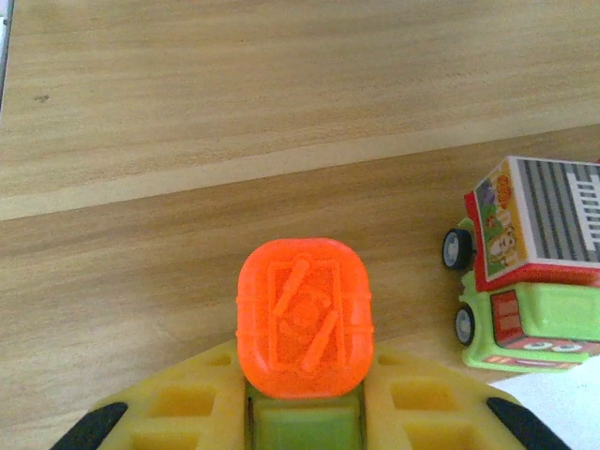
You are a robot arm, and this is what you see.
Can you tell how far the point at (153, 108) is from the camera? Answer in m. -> 0.136 m
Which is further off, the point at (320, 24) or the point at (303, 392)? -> the point at (320, 24)
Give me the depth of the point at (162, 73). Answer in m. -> 0.143 m
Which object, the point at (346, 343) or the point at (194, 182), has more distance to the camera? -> the point at (194, 182)
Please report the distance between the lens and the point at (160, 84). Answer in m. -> 0.140 m
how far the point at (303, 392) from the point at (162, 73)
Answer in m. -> 0.130 m
